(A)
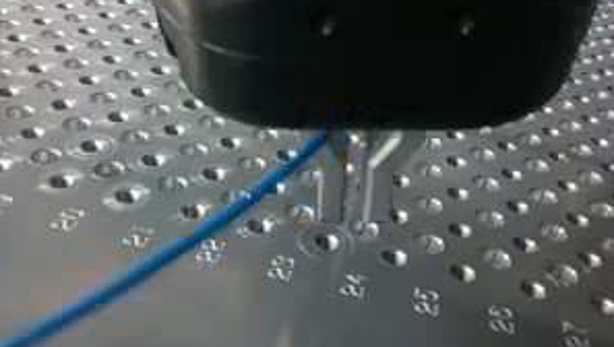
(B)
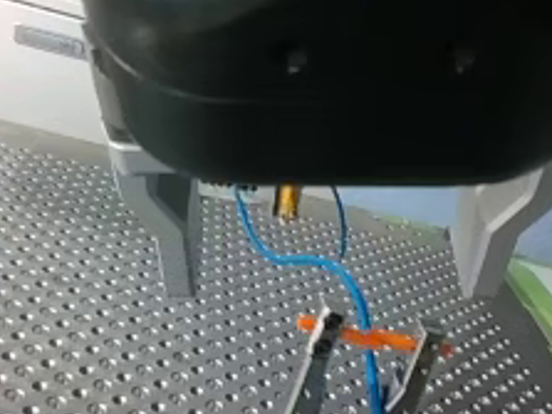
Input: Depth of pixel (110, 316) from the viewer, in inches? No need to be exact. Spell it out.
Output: eighteen inches
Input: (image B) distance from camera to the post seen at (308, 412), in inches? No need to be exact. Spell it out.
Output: seven inches
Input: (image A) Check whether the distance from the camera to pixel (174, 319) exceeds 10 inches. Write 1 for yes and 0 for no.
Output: 0
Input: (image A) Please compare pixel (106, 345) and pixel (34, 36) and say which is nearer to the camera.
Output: pixel (106, 345)
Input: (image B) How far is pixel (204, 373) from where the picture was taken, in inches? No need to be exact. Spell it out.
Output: seventeen inches
